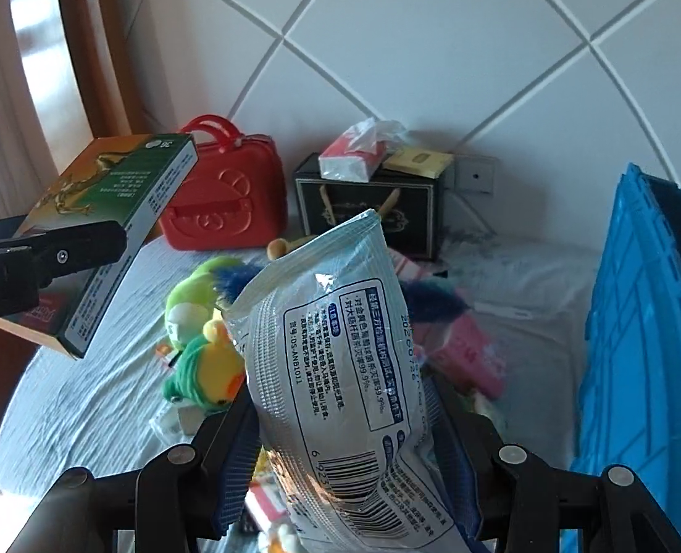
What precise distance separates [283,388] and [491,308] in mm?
593

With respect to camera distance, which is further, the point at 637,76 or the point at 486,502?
the point at 637,76

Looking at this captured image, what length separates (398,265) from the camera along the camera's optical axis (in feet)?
1.738

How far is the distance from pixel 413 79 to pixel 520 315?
1.576 feet

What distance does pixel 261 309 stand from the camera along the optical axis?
0.363 ft

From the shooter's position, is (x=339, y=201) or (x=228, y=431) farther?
(x=339, y=201)

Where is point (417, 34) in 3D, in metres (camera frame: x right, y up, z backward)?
(0.140, 0.451, -0.596)

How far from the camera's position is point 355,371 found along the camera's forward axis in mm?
92

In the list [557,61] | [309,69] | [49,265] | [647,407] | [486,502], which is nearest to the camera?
[486,502]

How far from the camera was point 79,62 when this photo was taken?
2.331ft

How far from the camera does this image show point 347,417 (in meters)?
0.090

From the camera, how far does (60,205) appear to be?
17.2 cm

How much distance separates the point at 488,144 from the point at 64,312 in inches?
29.15

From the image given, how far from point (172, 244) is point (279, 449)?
33.66 inches

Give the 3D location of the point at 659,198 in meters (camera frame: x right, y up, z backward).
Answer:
(0.414, 0.104, -0.359)

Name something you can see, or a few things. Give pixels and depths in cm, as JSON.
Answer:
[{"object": "table", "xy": [108, 391], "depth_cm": 57.3}, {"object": "sealed packet", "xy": [337, 385], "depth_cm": 9.2}]

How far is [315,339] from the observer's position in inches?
3.82

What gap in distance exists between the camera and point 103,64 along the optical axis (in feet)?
2.372
